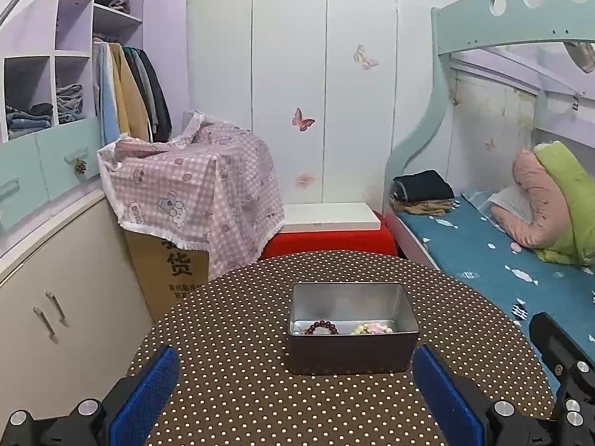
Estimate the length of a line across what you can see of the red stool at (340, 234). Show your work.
True size ~ 61.7 cm
Endpoints: (274, 236), (392, 233)
Size in pixels = sqrt((392 - 274)**2 + (236 - 233)**2) = 118 px
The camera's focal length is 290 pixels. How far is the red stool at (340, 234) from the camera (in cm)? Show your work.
Distance from the camera = focal length * true size / size in pixels = 290 * 61.7 / 118 = 151.6 cm
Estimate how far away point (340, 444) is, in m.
0.25
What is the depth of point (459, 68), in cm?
125.5
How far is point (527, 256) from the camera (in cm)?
109.9
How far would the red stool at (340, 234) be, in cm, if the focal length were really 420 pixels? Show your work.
Distance from the camera = focal length * true size / size in pixels = 420 * 61.7 / 118 = 219.6 cm
